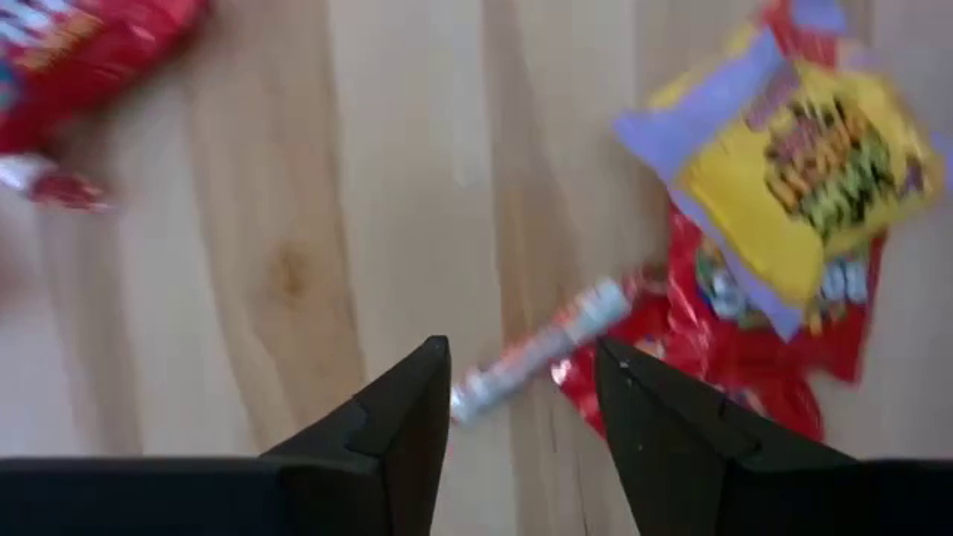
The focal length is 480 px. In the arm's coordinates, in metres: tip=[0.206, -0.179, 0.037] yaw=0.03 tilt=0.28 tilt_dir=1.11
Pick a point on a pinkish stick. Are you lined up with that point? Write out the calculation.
Pinkish stick: at (539, 353)
Where the gripper would land: (495, 319)
Error right in the picture ≈ 0.014 m
Error up in the picture ≈ -0.011 m
Picture right, in the arm's axes = (cos(yaw), sin(yaw)) = (cos(0.03), sin(0.03)) = (1.000, 0.030)
Picture up, in the arm's axes = (-sin(yaw), cos(yaw)) = (-0.030, 1.000)
Move = error right × picture right + error up × picture up = 0.014 × (1.000, 0.030) + (-0.011) × (-0.030, 1.000) = (0.014, -0.011) m
Target = tip + move = (0.206, -0.179) + (0.014, -0.011) = (0.220, -0.190) m
Length of the move = √(0.014² + (-0.011)²) = 0.018 m
Lined up (within 0.02 m)? 0.018 < 0.02, so yes
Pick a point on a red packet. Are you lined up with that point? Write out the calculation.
Red packet: at (745, 350)
Where the gripper would land: (495, 319)
Error right in the picture ≈ 0.074 m
Error up in the picture ≈ -0.008 m
Picture right, in the arm's axes = (cos(yaw), sin(yaw)) = (cos(0.03), sin(0.03)) = (1.000, 0.030)
Picture up, in the arm's axes = (-sin(yaw), cos(yaw)) = (-0.030, 1.000)
Move = error right × picture right + error up × picture up = 0.074 × (1.000, 0.030) + (-0.008) × (-0.030, 1.000) = (0.074, -0.006) m
Target = tip + move = (0.206, -0.179) + (0.074, -0.006) = (0.280, -0.185) m
Length of the move = √(0.074² + (-0.006)²) = 0.074 m
Lined up (within 0.02 m)? 0.074 ≥ 0.02, so no
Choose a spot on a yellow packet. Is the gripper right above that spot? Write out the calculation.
Yellow packet: at (798, 164)
Where the gripper would land: (495, 319)
Error right in the picture ≈ 0.081 m
Error up in the picture ≈ 0.047 m
Picture right, in the arm's axes = (cos(yaw), sin(yaw)) = (cos(0.03), sin(0.03)) = (1.000, 0.030)
Picture up, in the arm's axes = (-sin(yaw), cos(yaw)) = (-0.030, 1.000)
Move = error right × picture right + error up × picture up = 0.081 × (1.000, 0.030) + 0.047 × (-0.030, 1.000) = (0.080, 0.049) m
Target = tip + move = (0.206, -0.179) + (0.080, 0.049) = (0.286, -0.130) m
Length of the move = √(0.080² + 0.049²) = 0.094 m
Lined up (within 0.02 m)? 0.094 ≥ 0.02, so no
